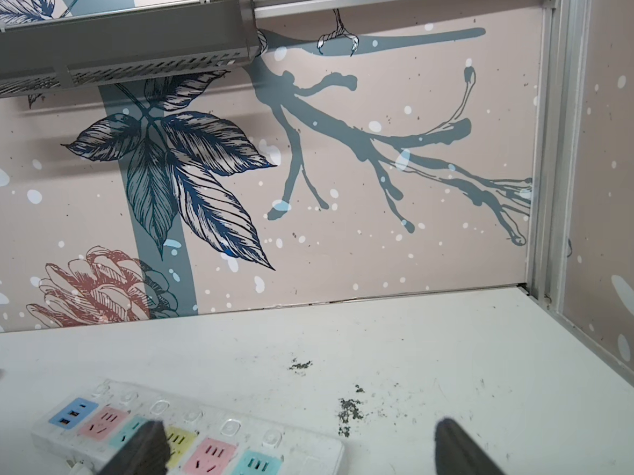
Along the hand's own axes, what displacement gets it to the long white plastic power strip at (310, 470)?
0.4 in right, 7.6 in down and 4.2 in forward.
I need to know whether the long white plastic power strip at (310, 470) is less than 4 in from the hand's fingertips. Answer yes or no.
No.
